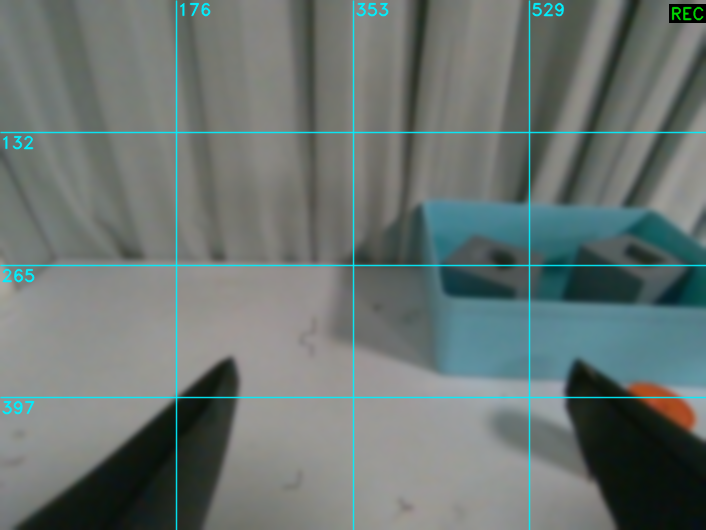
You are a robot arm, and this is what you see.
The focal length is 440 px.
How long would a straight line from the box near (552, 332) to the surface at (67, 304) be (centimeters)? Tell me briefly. Best guess: 58.1 cm.
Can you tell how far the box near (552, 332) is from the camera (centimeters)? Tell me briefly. About 42.1 cm.
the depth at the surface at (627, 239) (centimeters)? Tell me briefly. Somewhere near 56.2 cm.
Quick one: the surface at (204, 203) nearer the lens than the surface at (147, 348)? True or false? false
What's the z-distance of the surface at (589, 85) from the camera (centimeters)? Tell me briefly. Approximately 51.8 cm.
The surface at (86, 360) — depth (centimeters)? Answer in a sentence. I'd estimate 48.3 cm.
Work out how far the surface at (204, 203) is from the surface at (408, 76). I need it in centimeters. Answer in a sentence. I get 31.6 cm.
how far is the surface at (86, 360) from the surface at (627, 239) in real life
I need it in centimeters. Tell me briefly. Somewhere around 66.7 cm.
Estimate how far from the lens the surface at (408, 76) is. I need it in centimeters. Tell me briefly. Depth: 51.2 cm.
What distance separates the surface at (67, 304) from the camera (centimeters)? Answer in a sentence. I'd estimate 56.8 cm.
